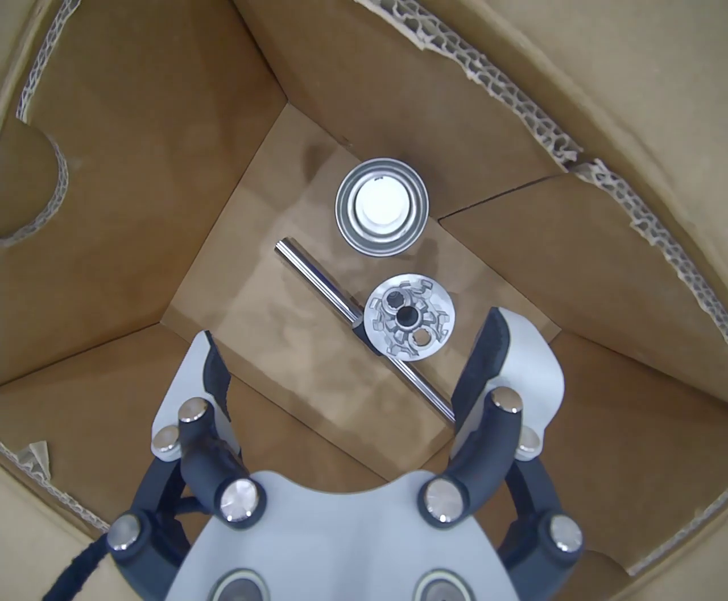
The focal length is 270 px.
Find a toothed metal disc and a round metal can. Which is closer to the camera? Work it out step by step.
Toothed metal disc: at (408, 312), depth ≈ 18.3 cm
Round metal can: at (383, 203), depth ≈ 11.8 cm
Compare the depths: 11.8 < 18.3
Closer: round metal can
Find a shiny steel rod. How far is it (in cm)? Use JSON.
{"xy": [289, 249], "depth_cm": 21.9}
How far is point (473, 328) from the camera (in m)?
0.237
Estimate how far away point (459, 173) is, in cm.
12.1
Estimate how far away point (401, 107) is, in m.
0.105
